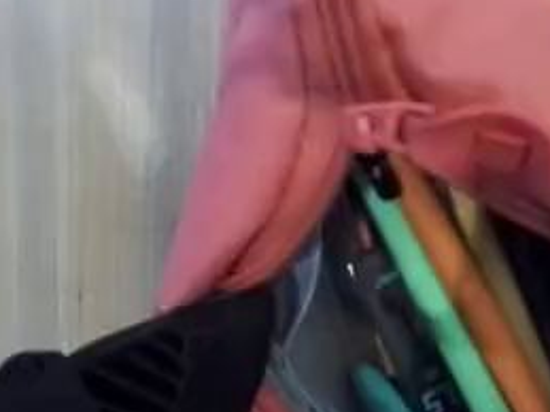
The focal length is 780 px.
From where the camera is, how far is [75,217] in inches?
11.32

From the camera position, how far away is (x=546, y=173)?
0.530 feet

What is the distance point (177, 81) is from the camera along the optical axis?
10.25 inches

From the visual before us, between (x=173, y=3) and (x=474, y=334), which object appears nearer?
(x=474, y=334)

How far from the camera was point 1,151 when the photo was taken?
0.956ft

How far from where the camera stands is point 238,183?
186mm

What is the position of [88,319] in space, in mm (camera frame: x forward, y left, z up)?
(297, 65, -41)

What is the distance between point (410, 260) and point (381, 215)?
0.01m

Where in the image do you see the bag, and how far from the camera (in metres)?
(396, 30), 0.174 metres

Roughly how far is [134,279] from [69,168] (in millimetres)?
43

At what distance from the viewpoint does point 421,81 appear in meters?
0.17

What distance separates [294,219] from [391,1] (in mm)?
54

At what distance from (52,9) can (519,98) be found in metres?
0.16

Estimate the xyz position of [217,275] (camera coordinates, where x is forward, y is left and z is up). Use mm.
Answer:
(185, 12, -16)

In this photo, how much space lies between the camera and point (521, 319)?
0.21 metres

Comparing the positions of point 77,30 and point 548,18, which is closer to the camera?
point 548,18

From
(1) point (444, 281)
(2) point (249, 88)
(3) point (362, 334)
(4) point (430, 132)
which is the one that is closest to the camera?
(4) point (430, 132)

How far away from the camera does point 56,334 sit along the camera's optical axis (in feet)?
1.00
